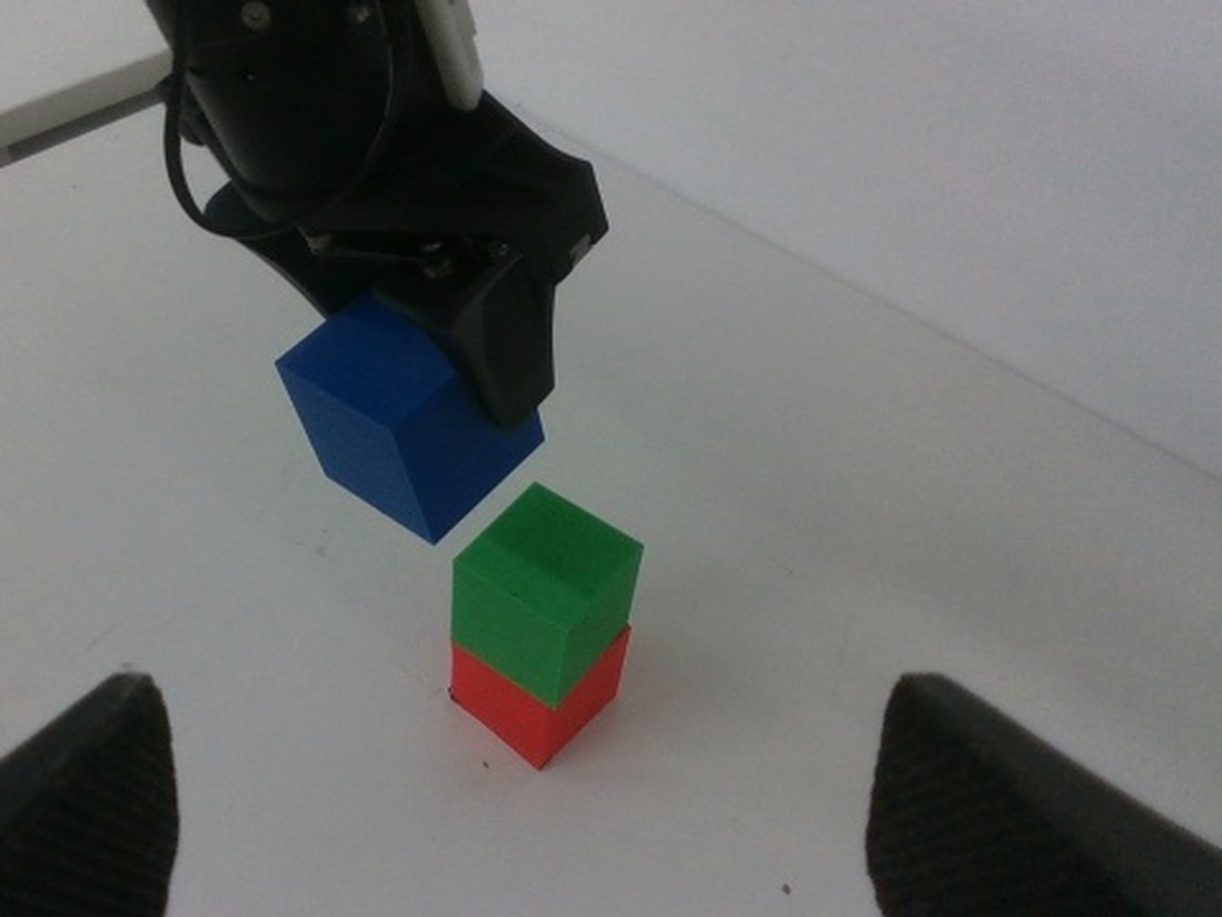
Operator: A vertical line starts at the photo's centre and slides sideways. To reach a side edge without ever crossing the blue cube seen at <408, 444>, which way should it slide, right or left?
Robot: right
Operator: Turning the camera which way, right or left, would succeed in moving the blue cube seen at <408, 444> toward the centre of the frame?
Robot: left
